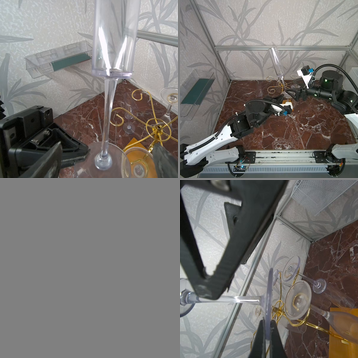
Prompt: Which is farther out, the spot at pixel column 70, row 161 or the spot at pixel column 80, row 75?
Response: The spot at pixel column 80, row 75

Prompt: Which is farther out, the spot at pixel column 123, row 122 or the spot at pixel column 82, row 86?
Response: The spot at pixel column 82, row 86

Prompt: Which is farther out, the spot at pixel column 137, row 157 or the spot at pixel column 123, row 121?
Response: The spot at pixel column 123, row 121

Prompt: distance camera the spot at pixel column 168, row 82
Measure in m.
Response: 0.559 m

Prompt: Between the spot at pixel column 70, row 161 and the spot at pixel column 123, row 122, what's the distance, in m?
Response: 0.540 m

